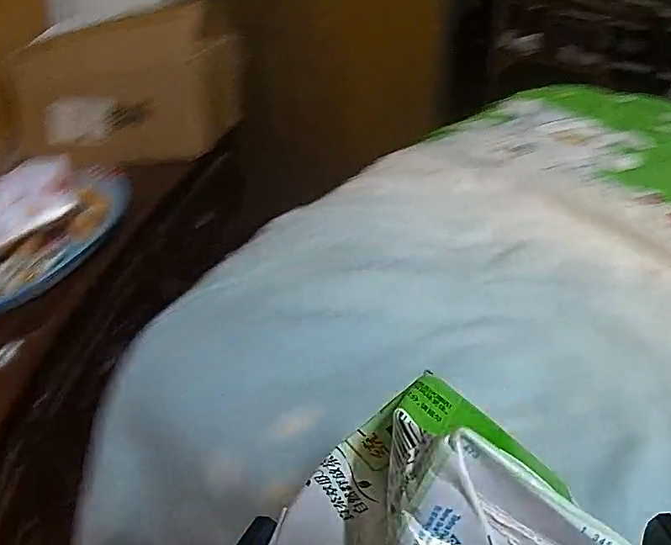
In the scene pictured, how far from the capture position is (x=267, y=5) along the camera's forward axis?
883mm

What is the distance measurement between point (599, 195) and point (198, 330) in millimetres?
337

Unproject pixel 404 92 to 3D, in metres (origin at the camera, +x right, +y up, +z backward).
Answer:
(0.114, 0.343, -0.939)

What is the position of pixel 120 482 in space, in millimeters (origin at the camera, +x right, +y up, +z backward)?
(-142, -120, -287)

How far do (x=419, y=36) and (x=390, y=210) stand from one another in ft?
2.081

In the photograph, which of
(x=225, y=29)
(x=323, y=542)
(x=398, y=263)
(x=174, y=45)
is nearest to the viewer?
(x=323, y=542)

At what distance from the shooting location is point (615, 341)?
260 millimetres

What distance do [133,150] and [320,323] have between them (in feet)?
2.232

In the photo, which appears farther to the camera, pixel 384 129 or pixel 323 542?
pixel 384 129

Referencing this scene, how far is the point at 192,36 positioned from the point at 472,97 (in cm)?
141.5

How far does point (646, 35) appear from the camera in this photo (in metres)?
2.001

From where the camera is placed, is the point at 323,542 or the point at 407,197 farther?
the point at 407,197

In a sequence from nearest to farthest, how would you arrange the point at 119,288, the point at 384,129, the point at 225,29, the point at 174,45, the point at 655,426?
1. the point at 655,426
2. the point at 119,288
3. the point at 174,45
4. the point at 225,29
5. the point at 384,129

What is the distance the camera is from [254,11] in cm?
89.1

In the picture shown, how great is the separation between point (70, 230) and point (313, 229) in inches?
16.05

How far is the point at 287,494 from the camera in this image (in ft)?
0.714

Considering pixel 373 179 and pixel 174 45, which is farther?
pixel 174 45

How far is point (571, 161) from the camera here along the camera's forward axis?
460mm

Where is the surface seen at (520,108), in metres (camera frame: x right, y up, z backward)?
(0.220, 0.218, -0.610)

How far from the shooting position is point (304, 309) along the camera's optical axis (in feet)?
0.974

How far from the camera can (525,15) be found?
1633mm

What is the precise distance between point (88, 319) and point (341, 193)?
0.349 m

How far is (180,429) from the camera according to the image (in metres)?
0.258
